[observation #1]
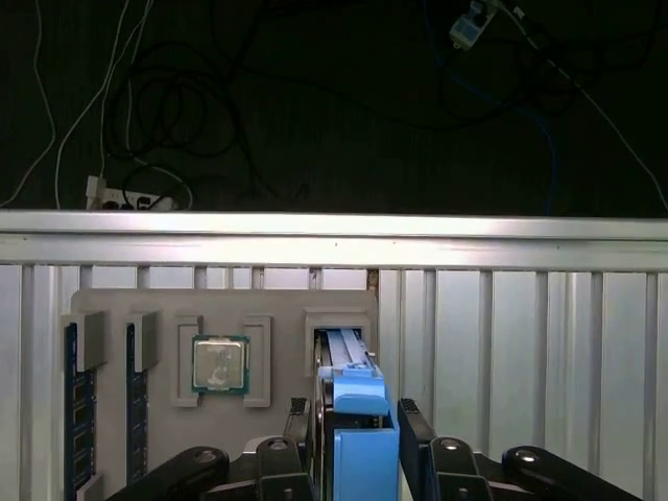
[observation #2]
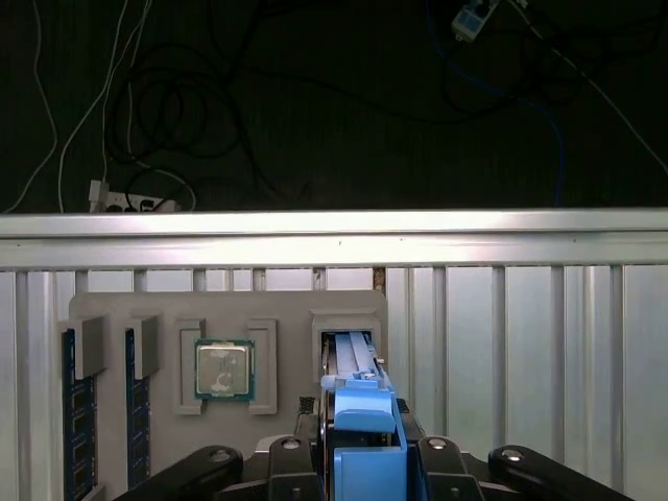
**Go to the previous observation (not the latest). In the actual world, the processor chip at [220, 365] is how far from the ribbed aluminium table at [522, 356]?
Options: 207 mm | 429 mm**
207 mm

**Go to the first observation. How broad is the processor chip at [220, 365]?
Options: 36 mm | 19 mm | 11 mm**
36 mm

